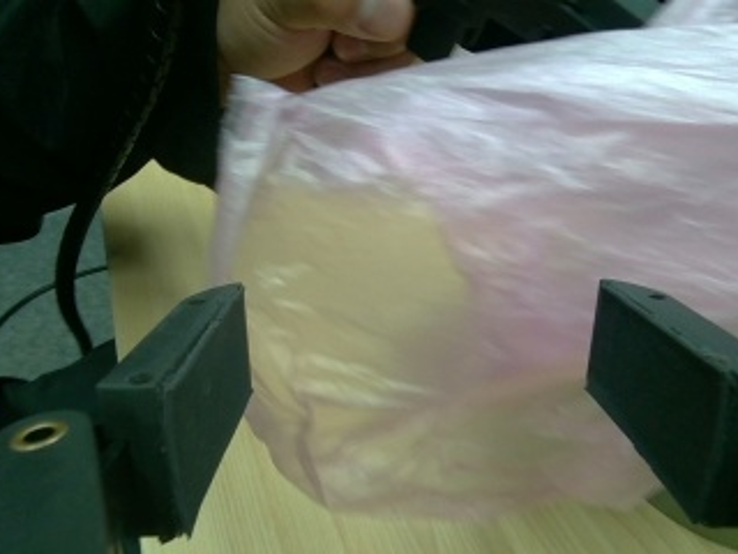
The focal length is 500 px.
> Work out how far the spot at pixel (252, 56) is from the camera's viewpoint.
0.198 meters.
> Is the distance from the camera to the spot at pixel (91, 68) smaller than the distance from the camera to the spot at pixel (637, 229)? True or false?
False.
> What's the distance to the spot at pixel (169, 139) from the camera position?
0.244 meters.
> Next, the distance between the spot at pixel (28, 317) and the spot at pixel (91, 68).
1.106 meters.
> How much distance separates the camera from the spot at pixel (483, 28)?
0.151 meters.
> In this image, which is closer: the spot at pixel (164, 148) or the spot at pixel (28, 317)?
The spot at pixel (164, 148).
